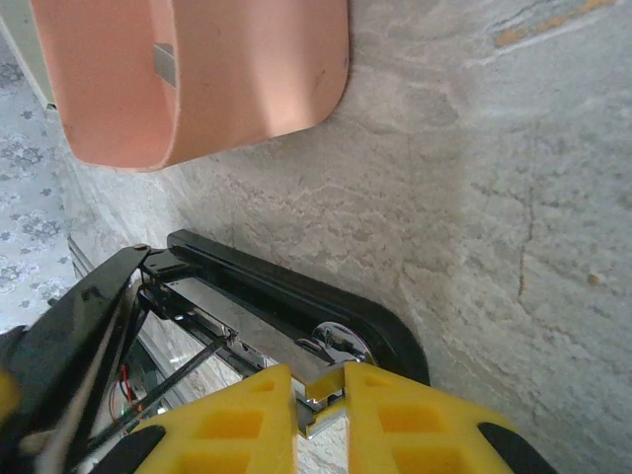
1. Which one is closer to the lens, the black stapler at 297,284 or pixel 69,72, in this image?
the black stapler at 297,284
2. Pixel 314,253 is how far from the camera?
11.8 cm
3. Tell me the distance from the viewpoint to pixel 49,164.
59.5 cm
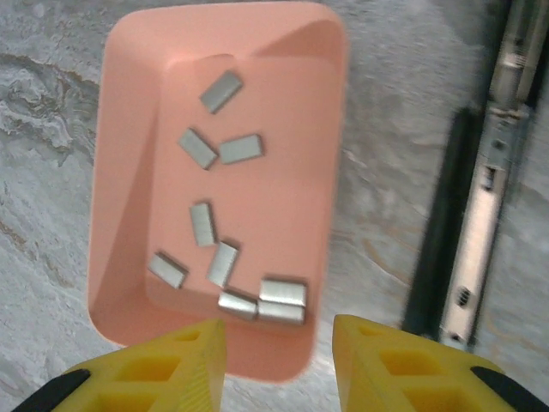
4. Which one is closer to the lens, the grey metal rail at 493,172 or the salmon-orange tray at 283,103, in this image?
the grey metal rail
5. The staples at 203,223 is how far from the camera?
21.0 cm
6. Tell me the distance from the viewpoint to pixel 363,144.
18.9 cm
